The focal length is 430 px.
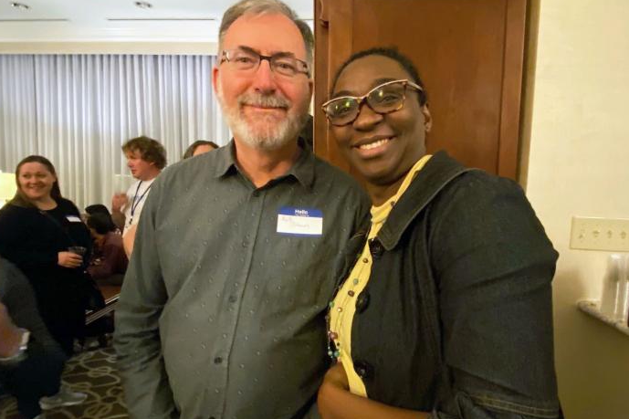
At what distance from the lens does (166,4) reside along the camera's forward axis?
4.45m

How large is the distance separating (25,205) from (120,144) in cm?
318

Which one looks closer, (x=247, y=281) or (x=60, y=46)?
(x=247, y=281)

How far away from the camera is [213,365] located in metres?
1.04

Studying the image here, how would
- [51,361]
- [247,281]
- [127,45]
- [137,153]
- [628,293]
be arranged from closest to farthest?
[51,361]
[247,281]
[628,293]
[137,153]
[127,45]

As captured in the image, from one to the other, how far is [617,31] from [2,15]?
6050mm

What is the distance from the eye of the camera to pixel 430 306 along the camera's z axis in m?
0.67

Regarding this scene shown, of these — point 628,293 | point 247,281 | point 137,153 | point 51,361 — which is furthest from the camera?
point 137,153

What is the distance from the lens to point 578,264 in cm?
162

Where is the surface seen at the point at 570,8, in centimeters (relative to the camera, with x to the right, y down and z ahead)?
(93, -73, 157)

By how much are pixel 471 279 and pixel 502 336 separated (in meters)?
0.08

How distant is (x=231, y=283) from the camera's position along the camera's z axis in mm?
1074

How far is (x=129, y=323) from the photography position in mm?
1180

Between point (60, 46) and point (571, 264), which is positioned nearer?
point (571, 264)

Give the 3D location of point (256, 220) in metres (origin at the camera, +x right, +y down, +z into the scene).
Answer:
(-0.15, 0.03, 1.11)

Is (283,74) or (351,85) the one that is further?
(283,74)

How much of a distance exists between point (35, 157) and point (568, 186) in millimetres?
3351

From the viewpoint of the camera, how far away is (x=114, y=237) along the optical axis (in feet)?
14.7

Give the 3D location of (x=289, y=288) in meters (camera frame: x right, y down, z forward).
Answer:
(-0.06, 0.19, 1.05)

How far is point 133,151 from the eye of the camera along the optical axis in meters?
3.44

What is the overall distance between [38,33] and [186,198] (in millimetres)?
5766

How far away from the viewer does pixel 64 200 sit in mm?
3314

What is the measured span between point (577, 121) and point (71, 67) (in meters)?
6.28
